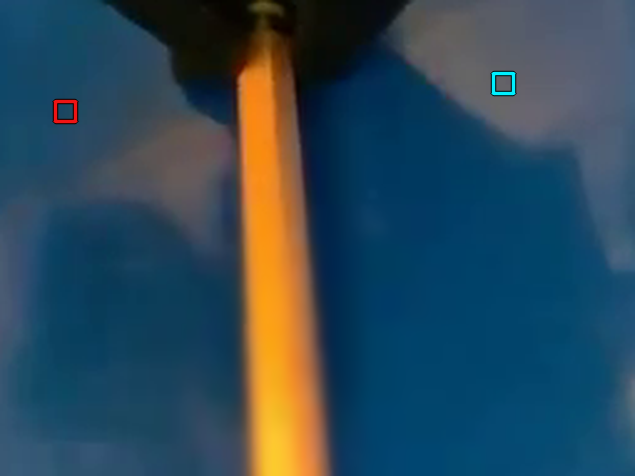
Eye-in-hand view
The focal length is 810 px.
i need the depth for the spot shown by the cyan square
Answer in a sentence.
The image puts the spot shown by the cyan square at a depth of 8.7 cm.
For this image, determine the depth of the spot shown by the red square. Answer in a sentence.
The spot shown by the red square is at a depth of 9.5 cm.
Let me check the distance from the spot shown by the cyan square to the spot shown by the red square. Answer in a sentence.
The distance separating the spot shown by the cyan square and the spot shown by the red square is roughly 5.1 cm.
